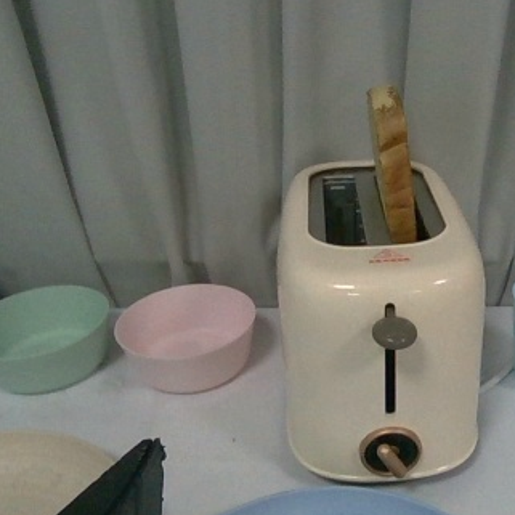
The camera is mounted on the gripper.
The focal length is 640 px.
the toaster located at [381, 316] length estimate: 186 millimeters
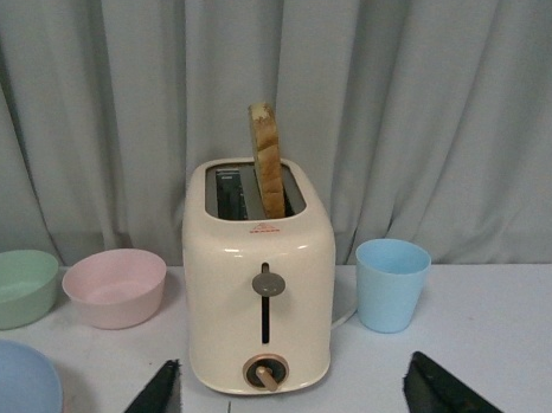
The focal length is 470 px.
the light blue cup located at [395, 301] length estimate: 100 millimeters
